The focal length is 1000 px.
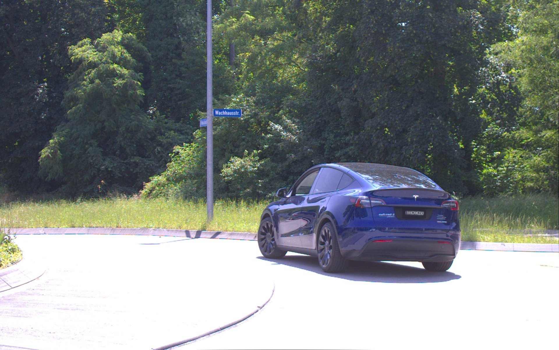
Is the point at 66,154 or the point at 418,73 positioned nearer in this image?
the point at 418,73

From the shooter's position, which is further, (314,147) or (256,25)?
(256,25)

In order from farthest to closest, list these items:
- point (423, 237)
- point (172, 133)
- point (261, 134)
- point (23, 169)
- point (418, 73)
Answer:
point (23, 169)
point (172, 133)
point (261, 134)
point (418, 73)
point (423, 237)

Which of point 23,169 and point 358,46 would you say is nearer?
point 358,46

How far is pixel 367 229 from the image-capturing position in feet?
43.8

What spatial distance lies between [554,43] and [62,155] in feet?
73.3

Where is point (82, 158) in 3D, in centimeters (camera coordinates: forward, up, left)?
(4724, 60, 924)

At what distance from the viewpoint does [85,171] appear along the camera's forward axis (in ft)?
160

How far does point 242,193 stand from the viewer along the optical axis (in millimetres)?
37133

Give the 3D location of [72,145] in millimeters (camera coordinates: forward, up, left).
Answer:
(47597, 1229, 9788)

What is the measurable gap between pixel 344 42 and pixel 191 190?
8314 millimetres

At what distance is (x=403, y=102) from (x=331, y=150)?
14.0ft

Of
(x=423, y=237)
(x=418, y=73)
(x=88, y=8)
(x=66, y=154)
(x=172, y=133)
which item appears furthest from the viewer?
(x=88, y=8)

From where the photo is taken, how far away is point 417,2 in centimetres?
3260

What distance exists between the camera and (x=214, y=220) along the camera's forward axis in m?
25.4

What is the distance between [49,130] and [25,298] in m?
46.0

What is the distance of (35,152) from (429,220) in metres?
44.4

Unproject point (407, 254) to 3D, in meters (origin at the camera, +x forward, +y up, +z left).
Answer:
(13.33, -1.10, -1.74)

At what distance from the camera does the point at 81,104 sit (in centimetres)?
4997

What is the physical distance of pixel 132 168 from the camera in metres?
47.5

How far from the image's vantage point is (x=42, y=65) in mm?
54728

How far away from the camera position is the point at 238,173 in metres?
35.9

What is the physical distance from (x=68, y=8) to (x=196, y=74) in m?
8.30
